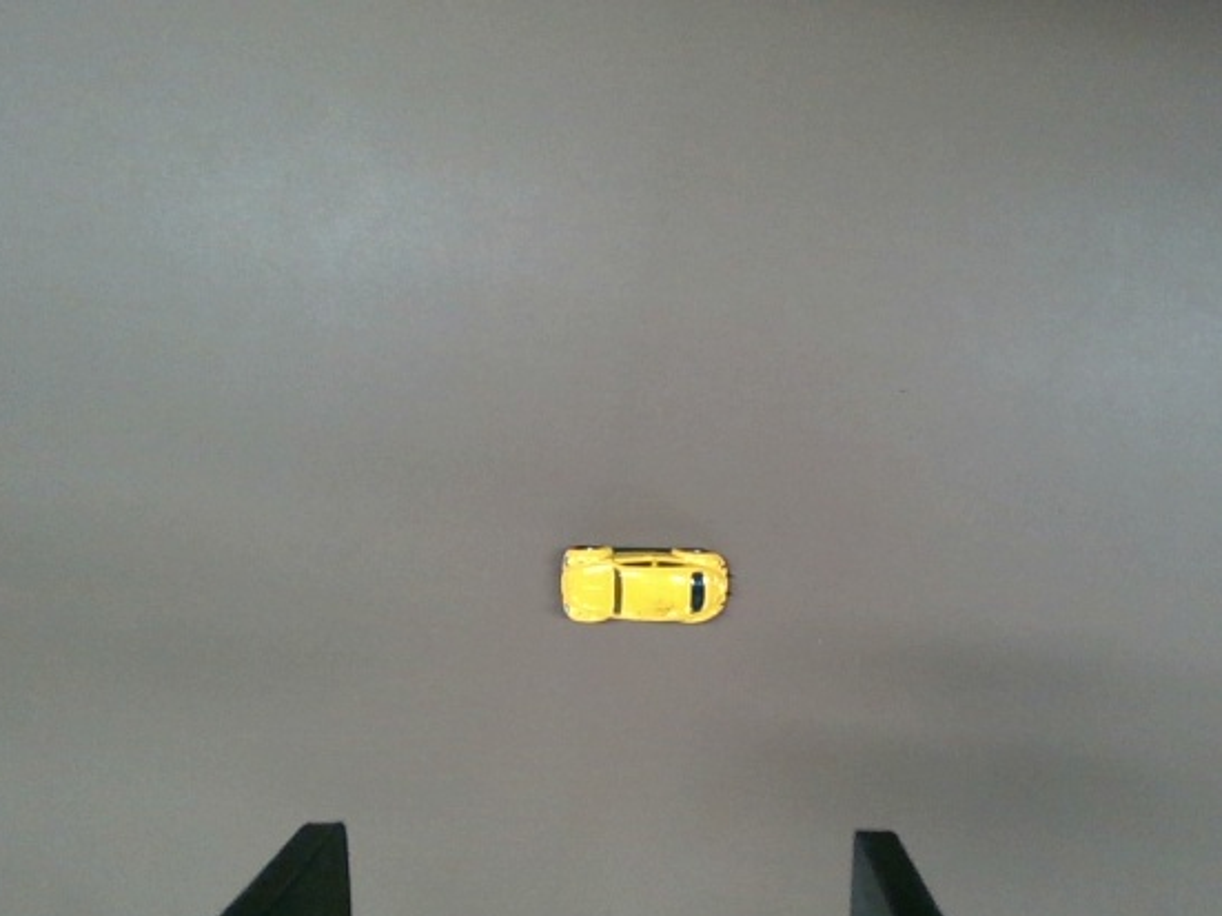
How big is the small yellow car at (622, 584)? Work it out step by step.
Physical span ≈ 10.6 cm
Endpoints: (559, 583), (728, 587)
Span in the image = √((728 - 559)² + (587 - 583)²) = 169 px
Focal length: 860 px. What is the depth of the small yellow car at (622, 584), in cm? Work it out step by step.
Distance from the camera = focal length × physical span / span in the image = 860 × 10.6 / 169 = 53.9 cm
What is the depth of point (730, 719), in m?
0.583
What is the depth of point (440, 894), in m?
0.610
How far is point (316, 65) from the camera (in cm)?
51.5
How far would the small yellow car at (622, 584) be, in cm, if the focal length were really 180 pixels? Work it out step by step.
Distance from the camera = focal length × physical span / span in the image = 180 × 10.6 / 169 = 11.3 cm
